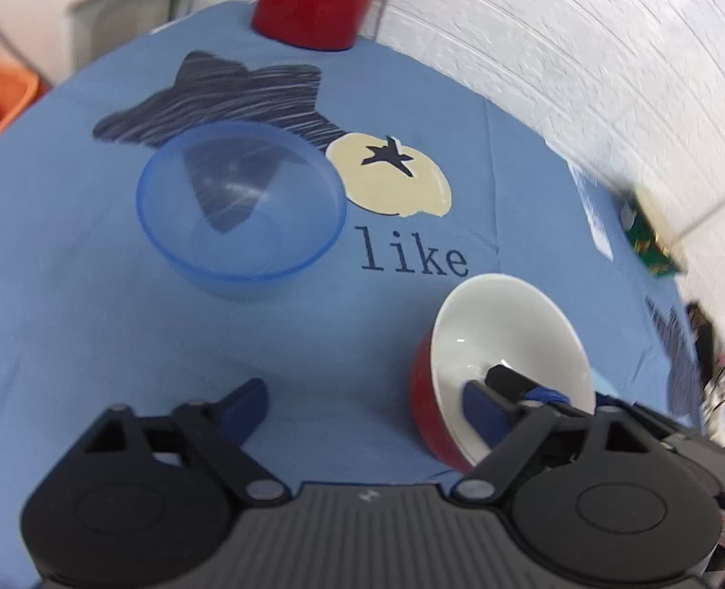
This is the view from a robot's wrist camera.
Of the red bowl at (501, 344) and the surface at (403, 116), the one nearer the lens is the red bowl at (501, 344).
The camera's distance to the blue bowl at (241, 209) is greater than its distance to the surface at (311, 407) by 37 millimeters.
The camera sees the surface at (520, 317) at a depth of 183 millimeters.
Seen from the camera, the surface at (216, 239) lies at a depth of 187 millimeters.
